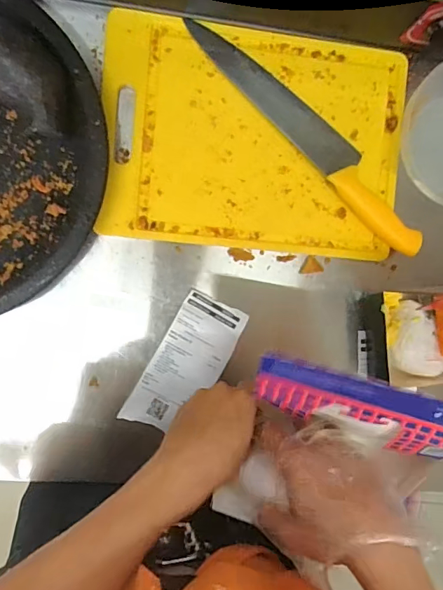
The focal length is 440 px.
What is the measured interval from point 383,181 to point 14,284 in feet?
1.42

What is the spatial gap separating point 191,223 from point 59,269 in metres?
0.15

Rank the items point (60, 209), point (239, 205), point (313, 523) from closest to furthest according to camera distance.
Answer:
point (313, 523), point (60, 209), point (239, 205)

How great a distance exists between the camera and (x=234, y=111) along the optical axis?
1.634 ft

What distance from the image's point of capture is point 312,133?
19.91 inches

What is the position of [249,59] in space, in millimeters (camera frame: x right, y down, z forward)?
(31, -266, 498)

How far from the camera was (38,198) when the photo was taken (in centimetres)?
46.2

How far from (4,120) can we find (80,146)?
91 mm

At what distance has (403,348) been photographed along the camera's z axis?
506 mm

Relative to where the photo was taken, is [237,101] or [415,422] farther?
[237,101]

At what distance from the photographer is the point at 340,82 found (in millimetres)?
511

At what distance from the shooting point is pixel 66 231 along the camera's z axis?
0.45 meters

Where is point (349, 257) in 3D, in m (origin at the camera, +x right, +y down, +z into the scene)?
(0.152, -0.045, 0.525)

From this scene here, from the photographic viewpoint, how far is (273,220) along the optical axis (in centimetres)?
51.5

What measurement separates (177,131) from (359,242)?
0.811 ft

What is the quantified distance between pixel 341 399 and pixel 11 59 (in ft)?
1.34

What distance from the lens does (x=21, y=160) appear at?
0.46 metres

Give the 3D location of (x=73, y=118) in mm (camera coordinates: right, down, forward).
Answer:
(-145, -174, 434)

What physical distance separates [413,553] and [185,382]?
27.6 cm

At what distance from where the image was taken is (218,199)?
19.81 inches

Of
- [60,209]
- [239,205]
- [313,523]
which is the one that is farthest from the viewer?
[239,205]

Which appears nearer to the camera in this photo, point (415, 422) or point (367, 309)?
point (415, 422)
